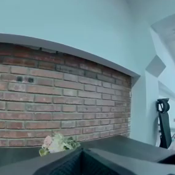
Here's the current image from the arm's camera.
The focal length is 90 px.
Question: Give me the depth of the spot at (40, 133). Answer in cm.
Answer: I'd say 51.3 centimeters.

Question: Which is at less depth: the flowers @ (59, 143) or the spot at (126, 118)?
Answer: The nearer one is the flowers @ (59, 143).

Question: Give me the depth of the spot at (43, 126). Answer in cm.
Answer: The camera is 53.1 centimeters from the spot at (43, 126).

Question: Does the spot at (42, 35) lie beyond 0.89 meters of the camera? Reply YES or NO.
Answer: NO

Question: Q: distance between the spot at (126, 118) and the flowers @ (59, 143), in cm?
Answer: roughly 82.9 centimeters

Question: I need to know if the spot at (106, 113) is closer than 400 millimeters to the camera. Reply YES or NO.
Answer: NO

